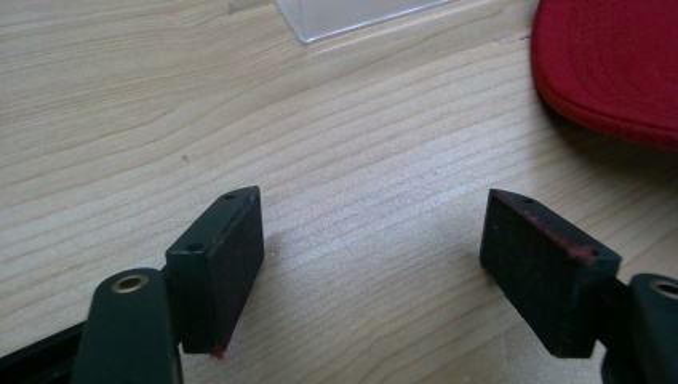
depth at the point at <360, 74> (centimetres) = 14
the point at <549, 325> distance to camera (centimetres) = 7
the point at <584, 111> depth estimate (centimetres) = 12
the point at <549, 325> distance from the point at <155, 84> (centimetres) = 16
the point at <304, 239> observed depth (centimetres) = 11
